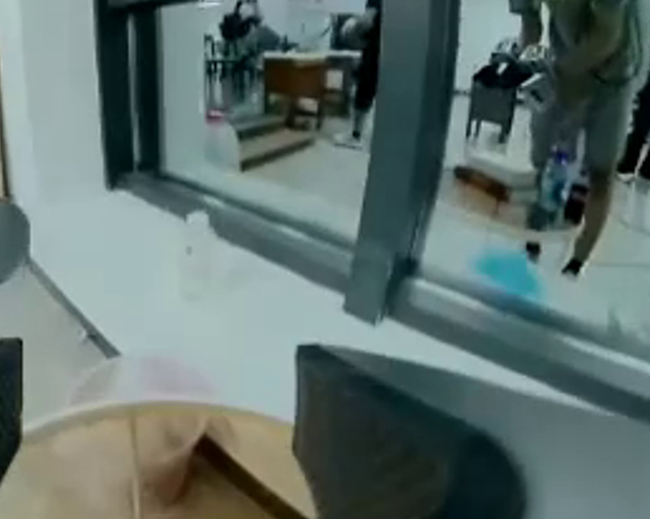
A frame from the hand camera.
Question: Camera distance of the surface at 170,3?
Answer: 84.9 cm.

Question: depth from camera for the surface at 429,44
Answer: 53.7 cm.

Question: Estimate the camera's range to the surface at 34,154.
Answer: 84.0 cm.

Question: Give the 3D distance separating the surface at 170,3 and the surface at 109,175.
Answer: 59.5 cm.

Question: depth of the surface at 41,91
Answer: 77.6 cm.

Question: What's the distance from my viewpoint to the surface at 109,175?
Answer: 108.4 cm.

